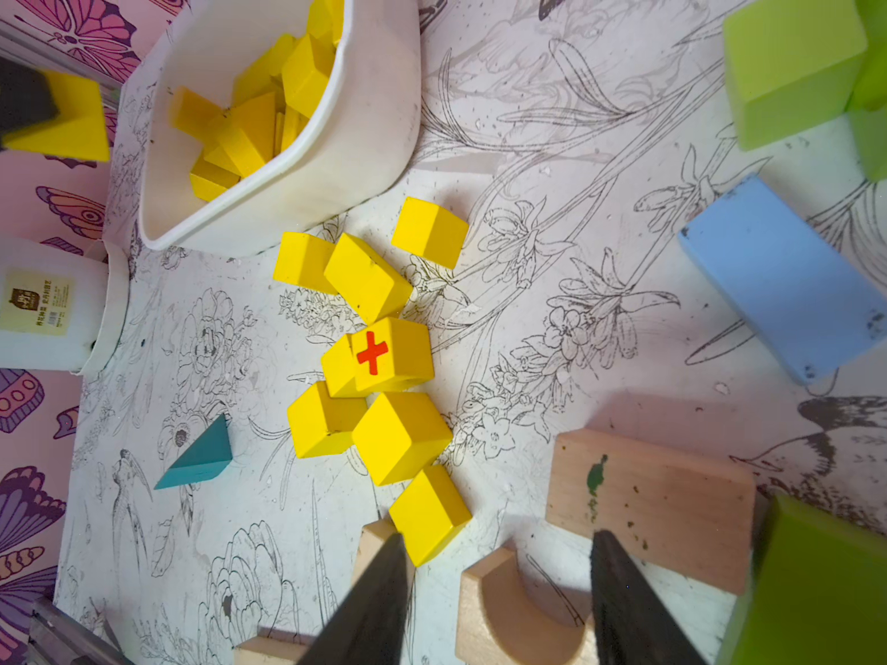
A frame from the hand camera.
Would you need to slide right to line up with the small cube at (x=428, y=513)?
Answer:
No.
How far are the gripper fingertips from the blue block at (x=813, y=308)? Tell me briefly.
Answer:
Close to 11.2 centimetres.
Is the green block at (x=824, y=625) further left than the gripper is?
Answer:
No.
Which direction along the image's vertical axis must the gripper shift to point at the green block at (x=824, y=625)? Tell me briefly.
Answer:
Move down in the image.
Along the gripper's pointing direction, would the small cube at (x=428, y=513) lie beyond a 3 centimetres advance?
Answer:
Yes.
